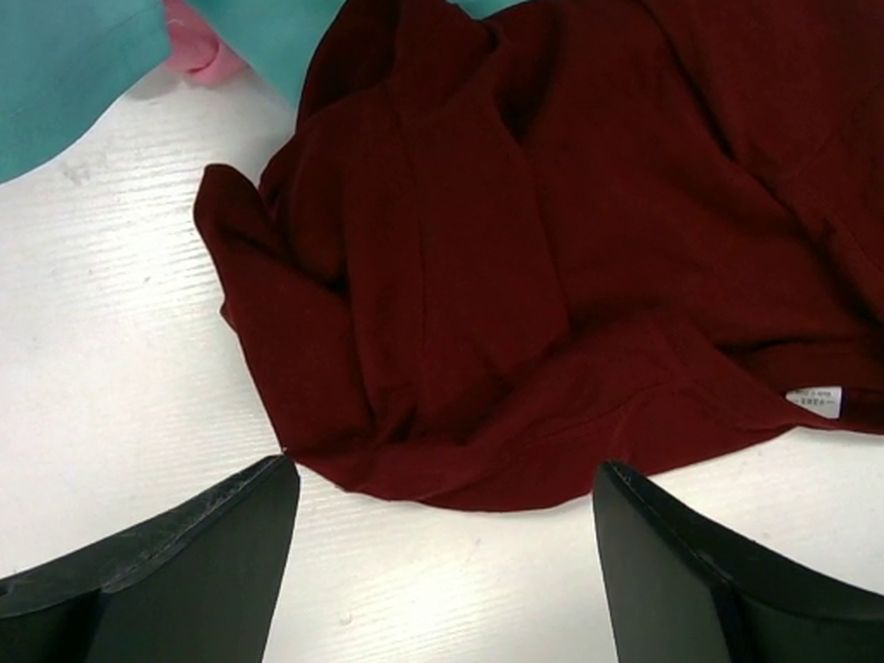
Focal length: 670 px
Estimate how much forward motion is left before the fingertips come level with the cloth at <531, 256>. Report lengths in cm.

~13.8 cm

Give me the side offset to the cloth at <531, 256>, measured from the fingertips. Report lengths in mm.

31 mm to the right

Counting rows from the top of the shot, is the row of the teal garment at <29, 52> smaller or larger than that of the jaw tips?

Smaller

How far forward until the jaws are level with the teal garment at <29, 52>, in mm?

~94 mm

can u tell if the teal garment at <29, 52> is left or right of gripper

Left

